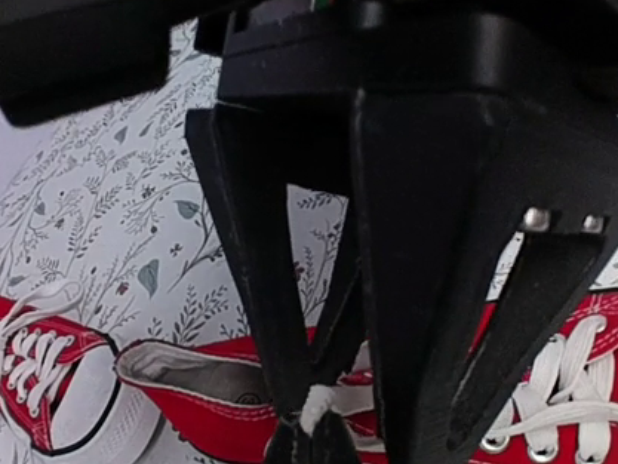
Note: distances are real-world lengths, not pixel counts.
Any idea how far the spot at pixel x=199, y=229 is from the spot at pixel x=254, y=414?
19.9 cm.

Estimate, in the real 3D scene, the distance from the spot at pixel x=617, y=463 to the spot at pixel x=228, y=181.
13.9 cm.

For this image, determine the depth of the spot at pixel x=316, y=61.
7.5 cm.

